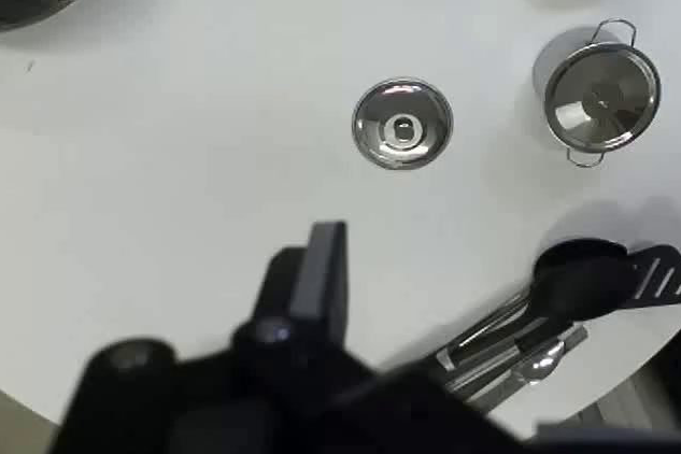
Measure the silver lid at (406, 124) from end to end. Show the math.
Physical span ≈ 9.1 cm
Edges: (353, 124), (452, 124)
Span in the image = 452 - 353 = 99 px
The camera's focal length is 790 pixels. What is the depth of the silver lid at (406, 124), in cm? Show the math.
Distance = focal length × physical span / span in the image = 790 × 9.1 / 99 = 72.6 cm
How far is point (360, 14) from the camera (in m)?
0.687
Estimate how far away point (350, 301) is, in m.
0.815
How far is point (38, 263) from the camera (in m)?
0.780
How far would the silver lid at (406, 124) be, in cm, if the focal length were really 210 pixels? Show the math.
Distance = focal length × physical span / span in the image = 210 × 9.1 / 99 = 19.3 cm
